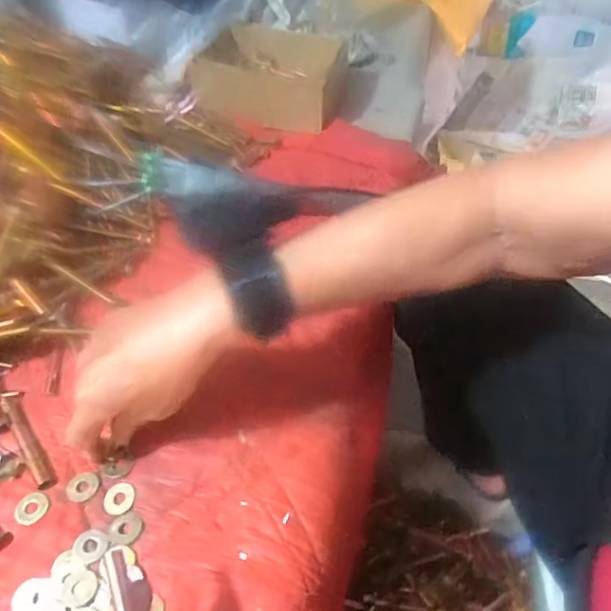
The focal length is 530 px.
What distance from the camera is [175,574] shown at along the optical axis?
0.335 meters

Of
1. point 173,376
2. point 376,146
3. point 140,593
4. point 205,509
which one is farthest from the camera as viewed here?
point 376,146

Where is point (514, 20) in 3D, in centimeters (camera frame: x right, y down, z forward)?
(59.4, -80.8, 150.5)

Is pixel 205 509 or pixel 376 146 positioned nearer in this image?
pixel 205 509

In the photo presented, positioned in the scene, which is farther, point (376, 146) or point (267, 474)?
point (376, 146)

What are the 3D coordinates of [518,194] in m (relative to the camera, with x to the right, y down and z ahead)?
(0.122, -0.063, 0.303)

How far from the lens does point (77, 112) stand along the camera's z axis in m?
0.564

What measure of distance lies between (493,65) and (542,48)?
154 millimetres

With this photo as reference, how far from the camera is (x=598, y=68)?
139.6 centimetres

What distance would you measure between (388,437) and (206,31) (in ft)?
2.223

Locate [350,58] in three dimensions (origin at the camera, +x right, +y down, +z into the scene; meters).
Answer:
(0.070, -0.377, 0.814)

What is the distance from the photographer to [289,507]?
36.2 centimetres

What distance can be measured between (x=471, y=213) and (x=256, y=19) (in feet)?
2.139

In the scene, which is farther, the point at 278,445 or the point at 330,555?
the point at 278,445

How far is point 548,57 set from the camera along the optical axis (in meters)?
1.457

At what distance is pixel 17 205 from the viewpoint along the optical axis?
0.520 metres

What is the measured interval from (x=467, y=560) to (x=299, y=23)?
821 mm

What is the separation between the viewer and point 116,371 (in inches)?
12.56

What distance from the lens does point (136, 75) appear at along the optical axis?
0.706 metres

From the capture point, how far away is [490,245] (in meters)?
0.320

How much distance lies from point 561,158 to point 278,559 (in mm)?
296

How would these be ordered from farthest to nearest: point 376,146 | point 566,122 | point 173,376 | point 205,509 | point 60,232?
point 566,122, point 376,146, point 60,232, point 205,509, point 173,376

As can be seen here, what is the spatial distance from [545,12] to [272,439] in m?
1.598
